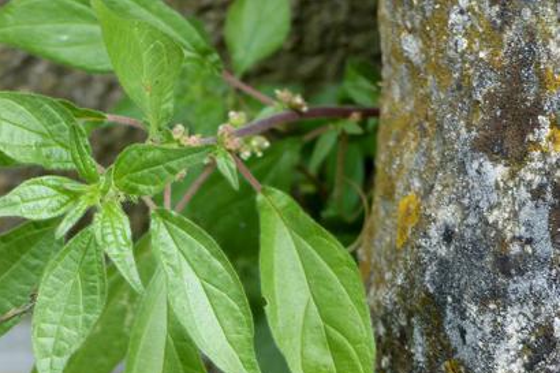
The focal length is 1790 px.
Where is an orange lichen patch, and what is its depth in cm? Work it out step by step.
Location: (407, 217)
Edge pixels: (399, 247), (413, 191)
Size in pixels = √((413 - 399)² + (247 - 191)²) = 58 px
Real size ≈ 1.1 cm
Distance = focal length · real size / size in pixels = 1790 · 1.1 / 58 = 33.9 cm
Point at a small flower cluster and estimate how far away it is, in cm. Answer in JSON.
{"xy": [239, 141], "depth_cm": 35.7}
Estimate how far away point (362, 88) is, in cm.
41.0
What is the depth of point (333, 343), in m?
0.336
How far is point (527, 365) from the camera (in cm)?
31.9
